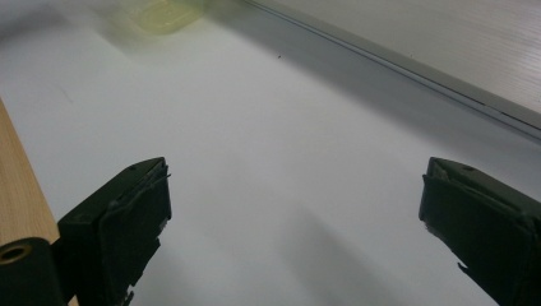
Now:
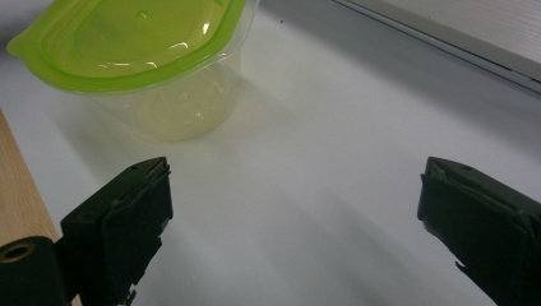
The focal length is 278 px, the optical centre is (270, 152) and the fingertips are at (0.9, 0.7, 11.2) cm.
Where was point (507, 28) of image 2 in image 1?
[480, 68]
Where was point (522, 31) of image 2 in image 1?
[494, 71]
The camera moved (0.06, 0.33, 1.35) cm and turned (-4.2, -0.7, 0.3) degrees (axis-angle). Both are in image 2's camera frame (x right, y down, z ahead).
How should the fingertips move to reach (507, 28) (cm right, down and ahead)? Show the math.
Match in image 1: (480, 68)
Lens distortion: small, but the shift is too small to rely on once the turn is undone
Depth ≈ 16.4 cm
Right of the camera = (x − centre x) × depth / focal length = (507 − 270) × 16.4 / 278 = 14.0 cm
Down from the camera = (y − centre y) × depth / focal length = (28 − 152) × 16.4 / 278 = -7.3 cm
From the fingertips = (right, down, depth) − fingertips = (14.0, -7.3, 16.4) − (0.9, 0.7, 11.2) = (13.1, -8.0, 5.2) cm
Between the fingers? no
